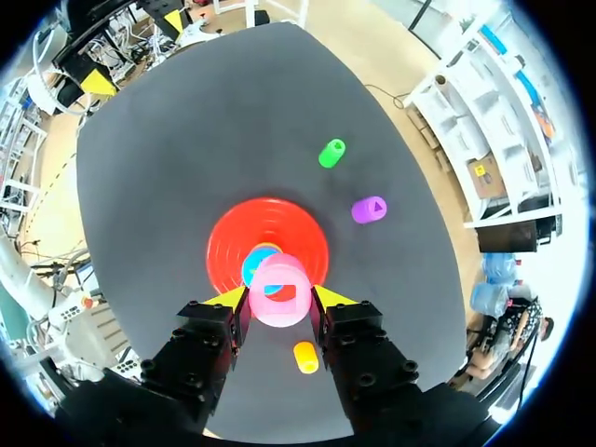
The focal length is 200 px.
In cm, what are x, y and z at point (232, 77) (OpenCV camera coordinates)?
(-10.6, -27.5, 30.4)

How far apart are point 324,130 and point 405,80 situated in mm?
1770

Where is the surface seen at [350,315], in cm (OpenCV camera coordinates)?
(2.8, 4.3, 7.7)

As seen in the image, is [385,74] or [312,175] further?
[385,74]

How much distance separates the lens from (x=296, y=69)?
318mm

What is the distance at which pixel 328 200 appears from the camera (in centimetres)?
29.2

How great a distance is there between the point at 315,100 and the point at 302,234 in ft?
0.800

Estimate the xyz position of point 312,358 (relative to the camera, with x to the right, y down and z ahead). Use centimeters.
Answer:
(3.5, 19.4, 21.8)

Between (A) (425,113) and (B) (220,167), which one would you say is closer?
(B) (220,167)

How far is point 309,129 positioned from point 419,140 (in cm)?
135.1

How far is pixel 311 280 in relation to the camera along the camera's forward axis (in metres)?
0.256

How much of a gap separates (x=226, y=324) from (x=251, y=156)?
0.261 metres

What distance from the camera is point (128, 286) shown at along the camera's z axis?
24.8 centimetres

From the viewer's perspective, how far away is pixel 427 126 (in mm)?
1096

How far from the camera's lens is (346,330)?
0.072 meters

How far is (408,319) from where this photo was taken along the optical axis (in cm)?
28.1

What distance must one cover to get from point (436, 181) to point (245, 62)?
4.708ft

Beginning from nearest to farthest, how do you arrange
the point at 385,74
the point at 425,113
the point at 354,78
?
the point at 354,78 → the point at 425,113 → the point at 385,74

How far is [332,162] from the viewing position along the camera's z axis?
281 millimetres

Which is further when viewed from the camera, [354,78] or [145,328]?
[354,78]

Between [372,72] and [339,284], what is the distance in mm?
1741

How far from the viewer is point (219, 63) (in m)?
0.307

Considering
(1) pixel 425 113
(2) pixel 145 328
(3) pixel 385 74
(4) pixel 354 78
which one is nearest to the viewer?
(2) pixel 145 328
